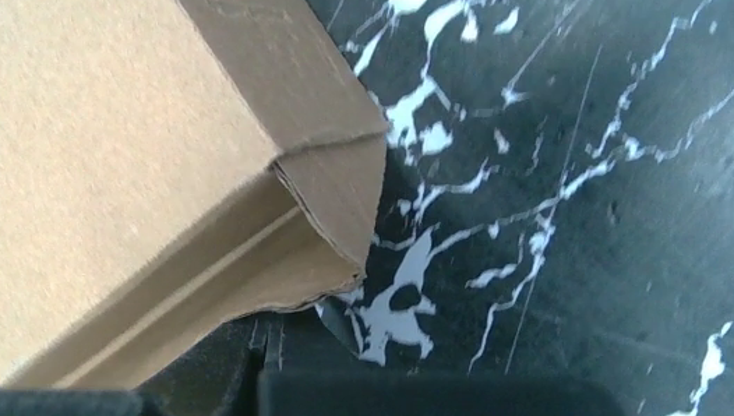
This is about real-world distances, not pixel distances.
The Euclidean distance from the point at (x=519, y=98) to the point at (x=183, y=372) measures 0.097 m.
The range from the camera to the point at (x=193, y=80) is 0.099 m.
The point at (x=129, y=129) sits 0.103 m from the camera.
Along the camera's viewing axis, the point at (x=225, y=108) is 0.098 m out.
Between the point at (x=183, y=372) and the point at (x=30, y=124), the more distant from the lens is the point at (x=30, y=124).
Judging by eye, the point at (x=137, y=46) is 0.100 m from the camera.
